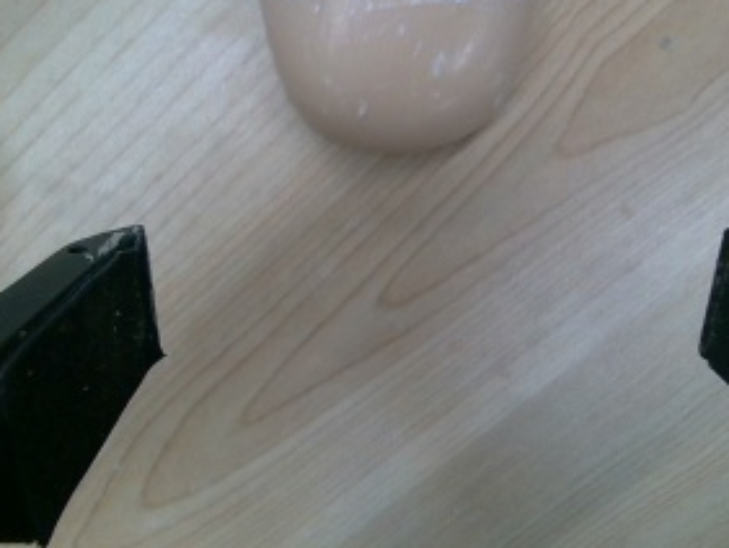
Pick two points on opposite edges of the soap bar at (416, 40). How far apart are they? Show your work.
Actual span ~ 5.3 cm
Edge pixels: (270, 40), (526, 40)
Span in the image = 526 - 270 = 256 px
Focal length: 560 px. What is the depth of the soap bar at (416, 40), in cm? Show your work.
Distance from the camera = focal length * actual span / span in the image = 560 * 5.3 / 256 = 11.6 cm
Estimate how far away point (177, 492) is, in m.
0.156
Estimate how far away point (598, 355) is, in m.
0.148
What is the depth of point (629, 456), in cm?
15.3
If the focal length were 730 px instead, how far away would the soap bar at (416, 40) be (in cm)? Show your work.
Distance from the camera = focal length * actual span / span in the image = 730 * 5.3 / 256 = 15.1 cm
